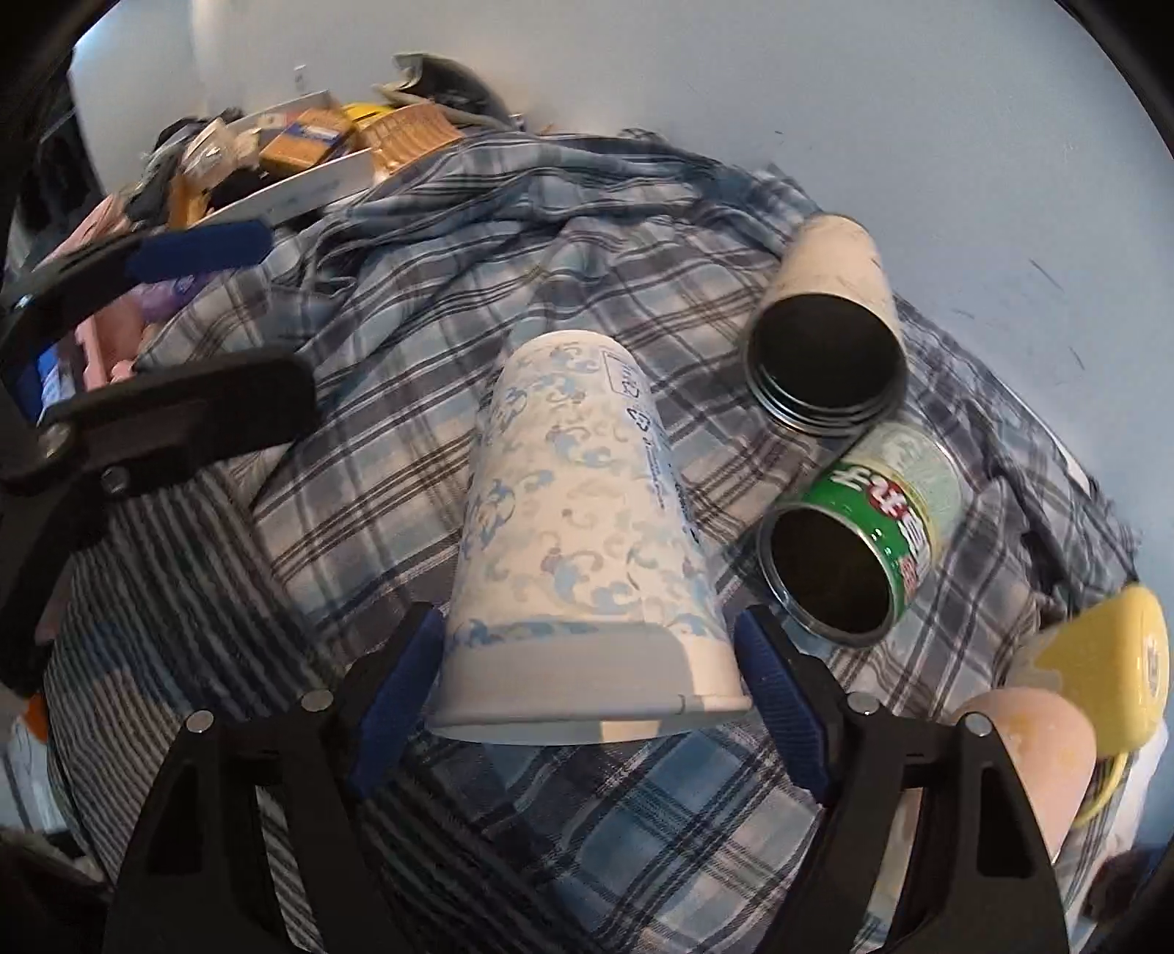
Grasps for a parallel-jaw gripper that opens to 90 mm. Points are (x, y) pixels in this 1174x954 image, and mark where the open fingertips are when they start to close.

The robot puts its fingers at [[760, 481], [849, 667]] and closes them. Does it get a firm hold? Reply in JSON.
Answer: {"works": false, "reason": "slips"}

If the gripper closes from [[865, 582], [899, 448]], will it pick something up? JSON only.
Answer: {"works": false, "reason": "finger_hits_object"}

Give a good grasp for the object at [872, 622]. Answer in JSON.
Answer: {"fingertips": [[819, 453], [918, 608]]}

